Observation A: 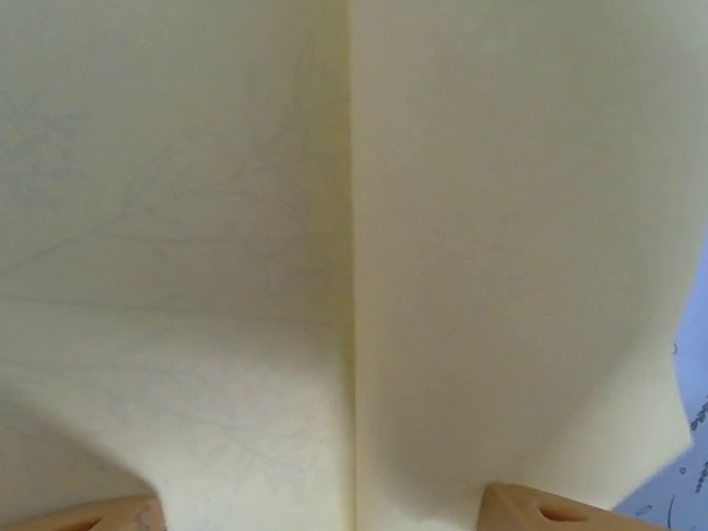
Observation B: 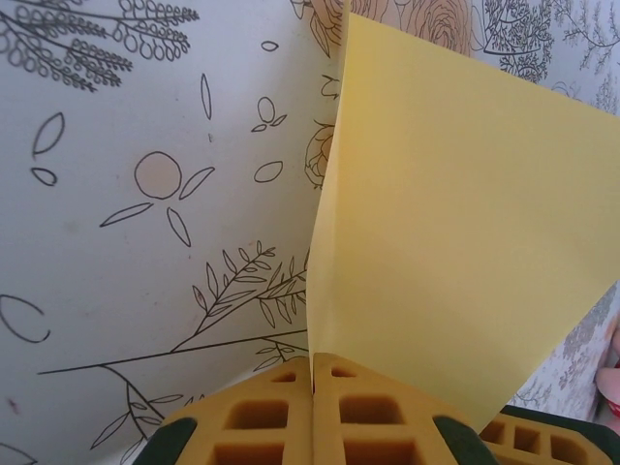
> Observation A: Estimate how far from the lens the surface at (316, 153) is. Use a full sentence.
Judging by eye, the surface at (316, 153) is 3.1 inches from the camera.
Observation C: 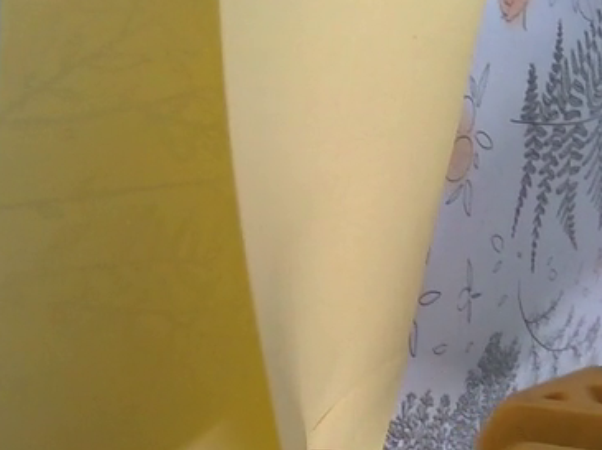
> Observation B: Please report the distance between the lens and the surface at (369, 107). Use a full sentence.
Looking through the camera, the surface at (369, 107) is about 3.9 inches away.
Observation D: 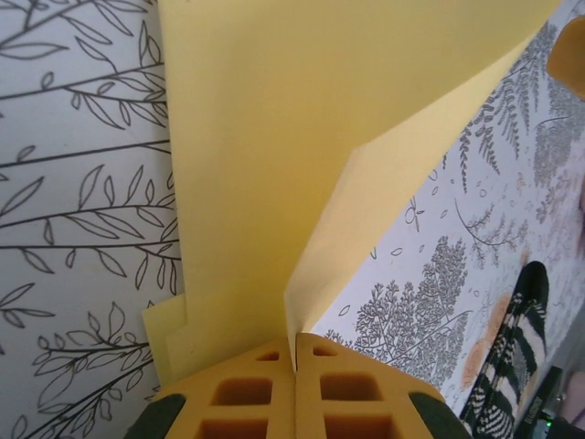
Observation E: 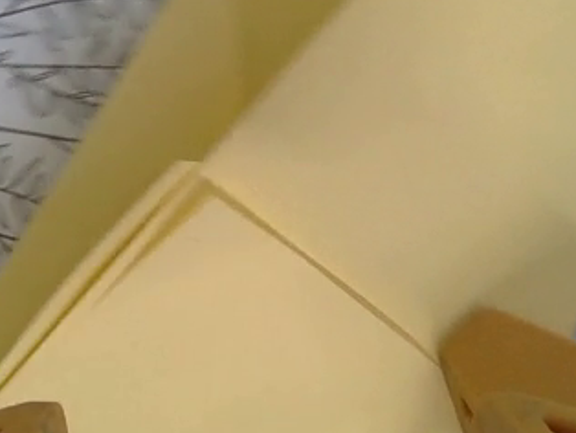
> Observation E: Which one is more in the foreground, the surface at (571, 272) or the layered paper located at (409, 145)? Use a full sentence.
When the surface at (571, 272) and the layered paper located at (409, 145) are compared by distance to the camera, the closer is the layered paper located at (409, 145).
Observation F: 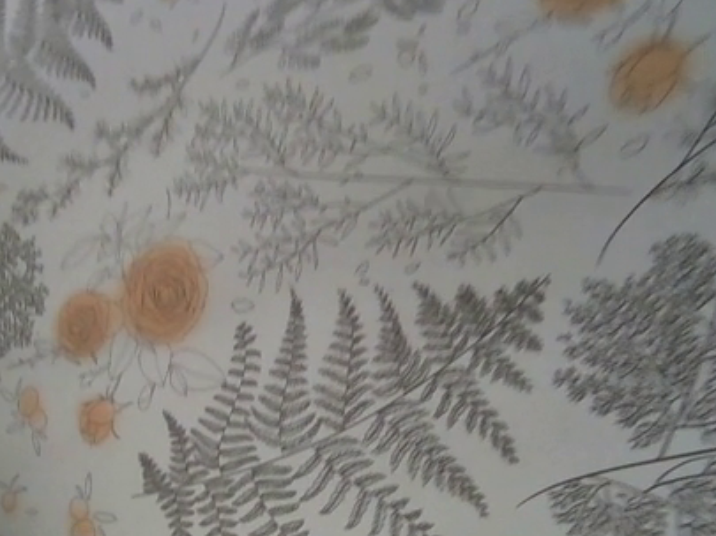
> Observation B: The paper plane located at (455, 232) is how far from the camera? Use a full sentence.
From the lens, the paper plane located at (455, 232) is about 4.0 inches away.
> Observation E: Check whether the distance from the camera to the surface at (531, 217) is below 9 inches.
Yes
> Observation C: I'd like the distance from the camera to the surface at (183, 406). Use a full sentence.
The estimated depth of the surface at (183, 406) from the camera is 3.8 inches.
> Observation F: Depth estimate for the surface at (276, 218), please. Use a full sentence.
The depth of the surface at (276, 218) is 9.8 inches.
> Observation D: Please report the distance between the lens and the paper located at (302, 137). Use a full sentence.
The depth of the paper located at (302, 137) is 3.2 inches.
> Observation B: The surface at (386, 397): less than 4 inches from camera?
Yes
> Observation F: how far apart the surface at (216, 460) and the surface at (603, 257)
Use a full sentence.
Measured in 3D, the distance from the surface at (216, 460) to the surface at (603, 257) is 5.6 inches.
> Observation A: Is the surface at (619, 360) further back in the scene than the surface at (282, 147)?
Yes
